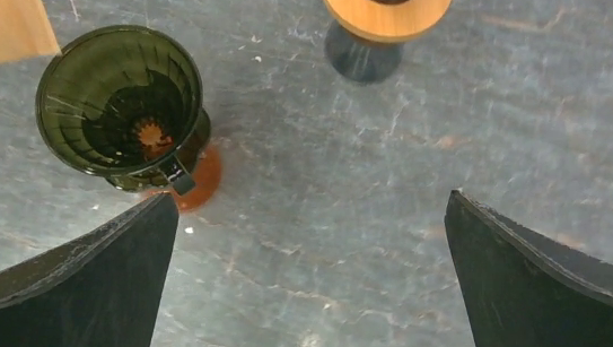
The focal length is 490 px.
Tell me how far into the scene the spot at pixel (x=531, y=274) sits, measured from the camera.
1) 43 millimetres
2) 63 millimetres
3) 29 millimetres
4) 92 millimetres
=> 4
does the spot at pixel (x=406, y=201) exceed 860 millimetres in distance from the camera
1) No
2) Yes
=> 1
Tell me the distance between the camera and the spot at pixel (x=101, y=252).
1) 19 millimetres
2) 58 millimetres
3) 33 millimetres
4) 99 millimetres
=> 4
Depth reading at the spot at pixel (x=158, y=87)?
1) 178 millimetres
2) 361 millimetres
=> 2
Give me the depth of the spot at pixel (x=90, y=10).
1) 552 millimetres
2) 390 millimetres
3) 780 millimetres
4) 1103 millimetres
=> 1
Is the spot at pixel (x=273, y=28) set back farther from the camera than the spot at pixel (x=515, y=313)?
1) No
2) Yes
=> 2
